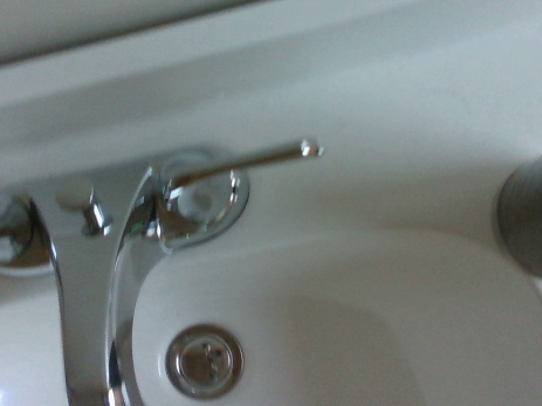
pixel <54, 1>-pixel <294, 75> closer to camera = pixel <54, 1>
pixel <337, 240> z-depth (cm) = 34
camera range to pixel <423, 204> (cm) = 34
